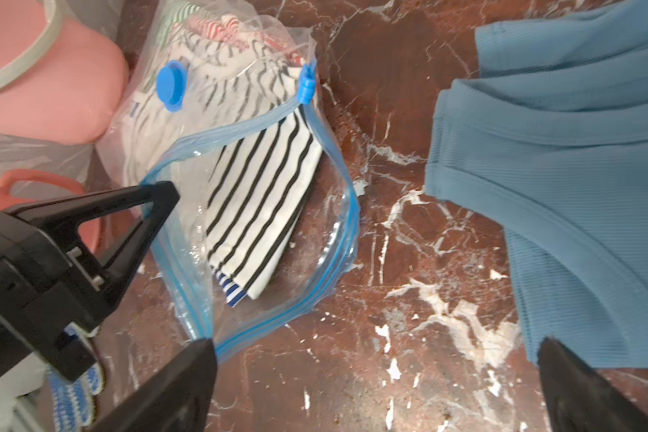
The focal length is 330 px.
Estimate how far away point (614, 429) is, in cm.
6.5
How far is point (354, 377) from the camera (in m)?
0.239
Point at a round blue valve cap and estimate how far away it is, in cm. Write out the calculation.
Location: (171, 85)
Opposite edges: (168, 110), (173, 60)
Apparent span = √((173 - 168)² + (110 - 60)²) = 50 px
Real span ≈ 5.2 cm
Distance = focal length · real span / apparent span = 330 · 5.2 / 50 = 34.3 cm
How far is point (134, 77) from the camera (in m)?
0.497
